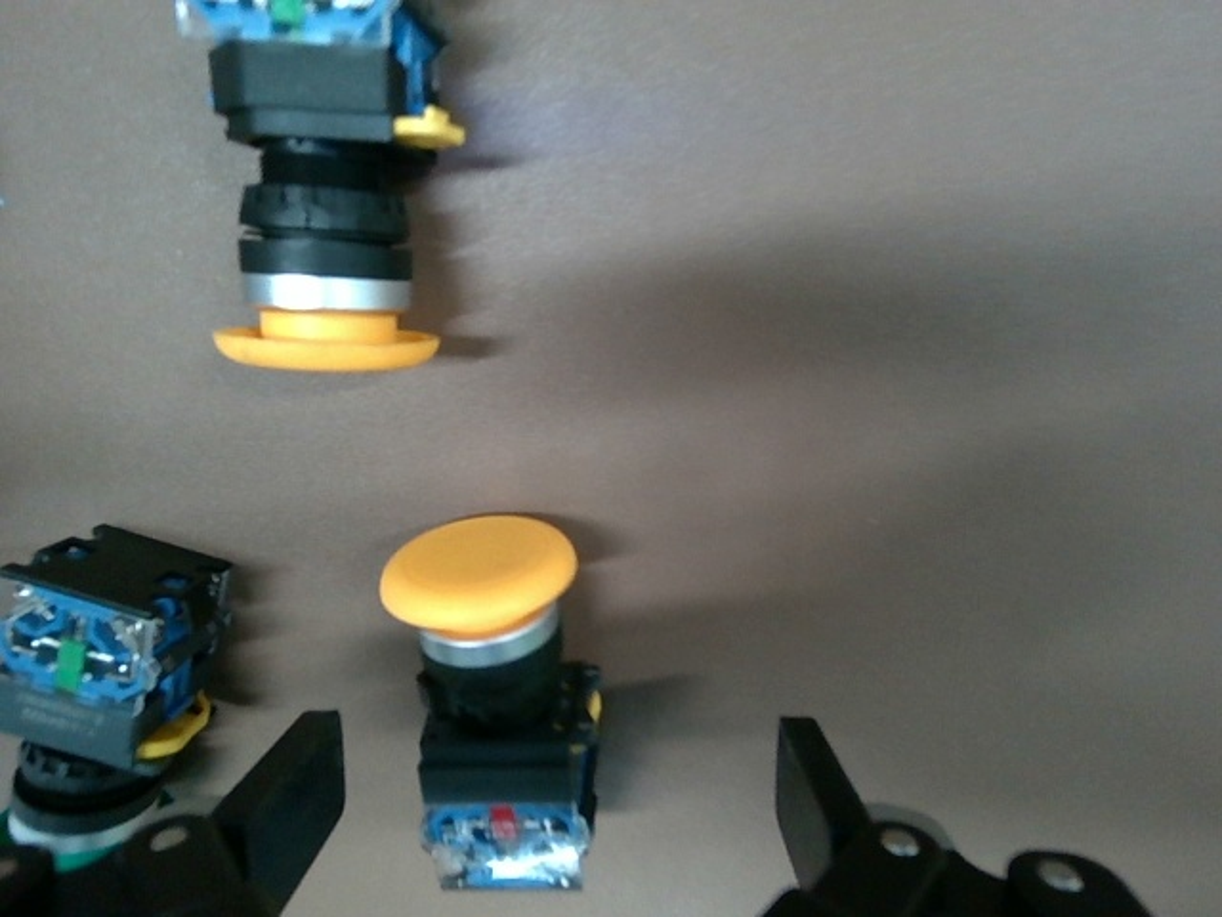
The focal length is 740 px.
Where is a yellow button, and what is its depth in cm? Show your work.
Position in the image: (472, 577)
Opposite edges: (382, 576), (573, 576)
Size in the image = 573 - 382 = 191 px
True size: about 3.7 cm
Depth = focal length * true size / size in the image = 740 * 3.7 / 191 = 14.3 cm
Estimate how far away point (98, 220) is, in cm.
15.3
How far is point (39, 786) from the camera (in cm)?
15.9
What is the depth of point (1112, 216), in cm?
14.0
